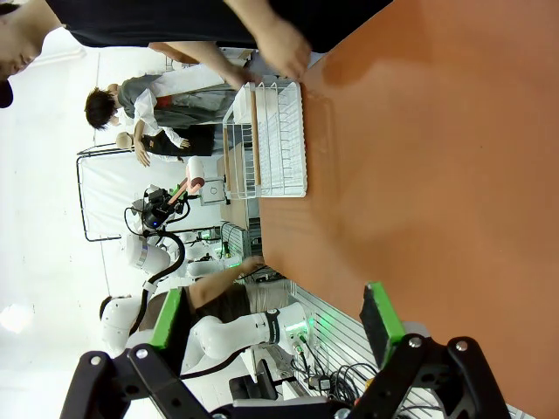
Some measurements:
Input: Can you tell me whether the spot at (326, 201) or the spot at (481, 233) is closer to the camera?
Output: spot at (481, 233)
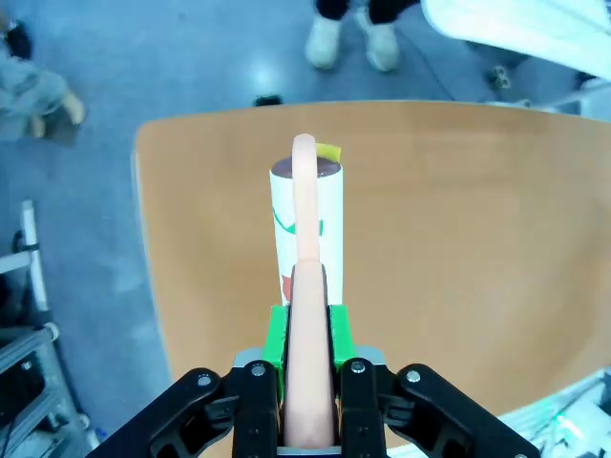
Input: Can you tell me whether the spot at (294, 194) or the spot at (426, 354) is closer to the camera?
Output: spot at (294, 194)
